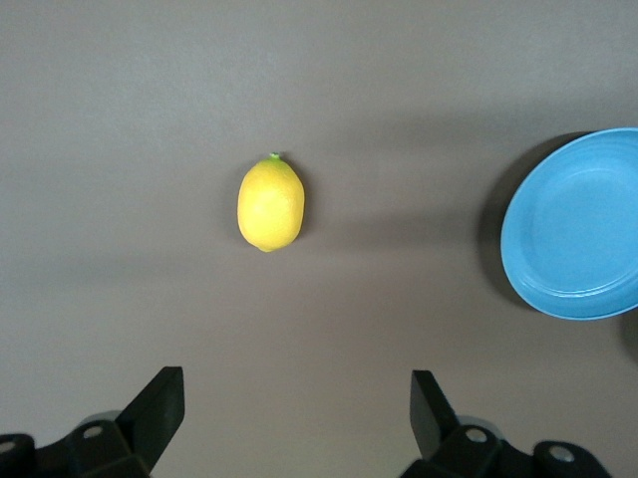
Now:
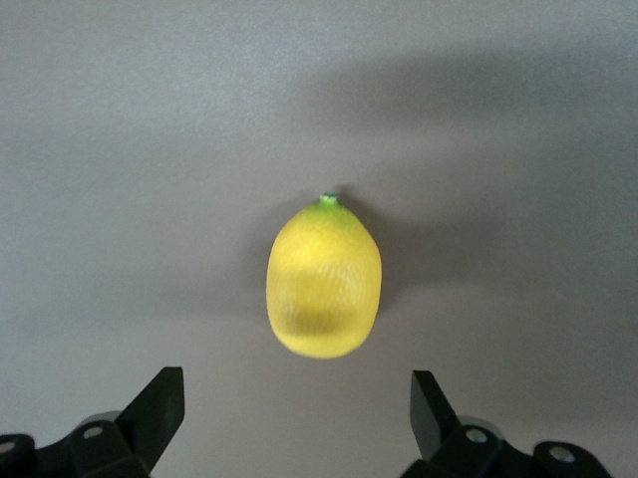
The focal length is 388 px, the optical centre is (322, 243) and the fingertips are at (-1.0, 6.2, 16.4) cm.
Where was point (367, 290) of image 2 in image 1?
[294, 204]
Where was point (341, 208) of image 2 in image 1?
[281, 161]
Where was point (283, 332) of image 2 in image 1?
[247, 234]
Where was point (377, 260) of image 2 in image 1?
[301, 189]
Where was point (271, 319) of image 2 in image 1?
[240, 226]
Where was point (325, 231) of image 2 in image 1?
[271, 170]
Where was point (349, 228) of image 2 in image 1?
[285, 170]
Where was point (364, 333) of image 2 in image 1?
[294, 229]
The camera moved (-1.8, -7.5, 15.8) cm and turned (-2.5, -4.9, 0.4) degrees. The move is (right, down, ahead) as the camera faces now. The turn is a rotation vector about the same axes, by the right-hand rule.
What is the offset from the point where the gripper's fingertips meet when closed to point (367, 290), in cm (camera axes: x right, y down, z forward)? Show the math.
Match in image 1: (294, 204)
Lens distortion: small
Corrected for the turn = (294, 204) rotated by (2.5, 4.9, -0.4) degrees = (327, 187)
Disparity in y = 187 - 290 = -103 px
Pixels from centre = 187 - 243 = -56 px
Depth = (focal length × move down - pixels from centre × move ahead) / disparity = (388 × (-7.5) - (-56) × 15.8) / (-103) = (-2910 - (-884.8)) / (-103) = -2025.2 / (-103) = 19.7 cm
Right of the camera = (x - centre x) × depth / focal length = (367 - 322) × 19.7 / 388 = 2.3 cm
Down from the camera = (y - centre y) × depth / focal length = (290 - 243) × 19.7 / 388 = 2.4 cm
From the fingertips = (right, down, depth) - fingertips = (2.3, 2.4, 19.7) - (-1.0, 6.2, 16.4) = (3.3, -3.8, 3.3) cm
Between the fingers? no
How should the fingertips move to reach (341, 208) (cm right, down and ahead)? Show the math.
Match in image 1: (281, 161)
Lens distortion: small
Corrected for the turn = (281, 161) rotated by (2.5, 4.9, -0.4) degrees = (313, 144)
Disparity in y = 144 - 208 = -64 px
Pixels from centre = 144 - 243 = -99 px
Depth = (focal length × move down - pixels from centre × move ahead) / disparity = (388 × (-7.5) - (-99) × 15.8) / (-64) = (-2910 - (-1564.2)) / (-64) = -1345.8 / (-64) = 21.0 cm
Right of the camera = (x - centre x) × depth / focal length = (341 - 322) × 21.0 / 388 = 1.0 cm
Down from the camera = (y - centre y) × depth / focal length = (208 - 243) × 21.0 / 388 = -1.9 cm
From the fingertips = (right, down, depth) - fingertips = (1.0, -1.9, 21.0) - (-1.0, 6.2, 16.4) = (2.0, -8.1, 4.6) cm
Between the fingers? no
